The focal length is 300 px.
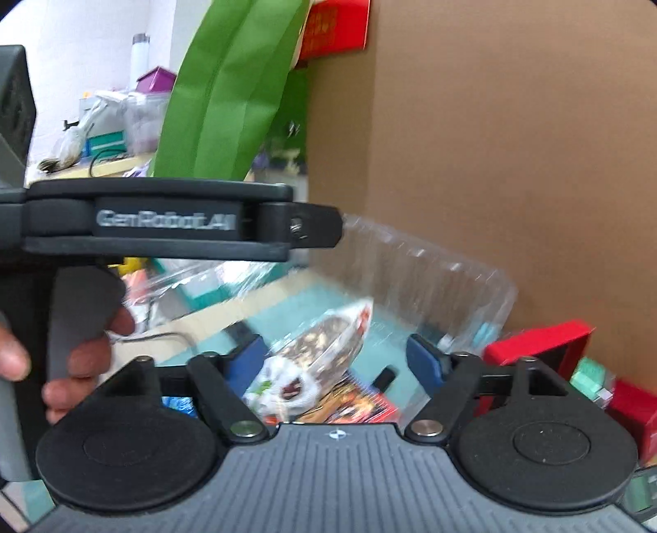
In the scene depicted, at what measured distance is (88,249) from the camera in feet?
0.20

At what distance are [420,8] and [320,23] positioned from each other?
15.3 centimetres

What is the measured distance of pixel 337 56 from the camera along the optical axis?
32.9 centimetres

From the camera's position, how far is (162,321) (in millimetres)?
367

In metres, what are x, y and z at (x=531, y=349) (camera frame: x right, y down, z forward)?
(0.114, 0.047, 0.151)

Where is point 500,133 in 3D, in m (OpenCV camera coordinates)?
(0.148, -0.121, 0.232)

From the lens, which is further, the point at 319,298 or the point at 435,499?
the point at 319,298

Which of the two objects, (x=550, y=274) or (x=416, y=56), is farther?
(x=416, y=56)

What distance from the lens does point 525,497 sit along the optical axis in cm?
3.3

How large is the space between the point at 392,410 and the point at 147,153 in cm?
66.4

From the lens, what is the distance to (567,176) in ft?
0.66

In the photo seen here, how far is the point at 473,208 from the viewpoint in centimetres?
27.9

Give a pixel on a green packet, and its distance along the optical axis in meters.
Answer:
(591,376), 0.192 meters

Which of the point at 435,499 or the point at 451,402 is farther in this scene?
the point at 451,402

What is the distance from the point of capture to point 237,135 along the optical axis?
334 millimetres

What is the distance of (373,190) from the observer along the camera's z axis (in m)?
0.36

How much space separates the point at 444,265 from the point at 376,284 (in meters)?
0.10

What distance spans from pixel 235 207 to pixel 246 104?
314 millimetres
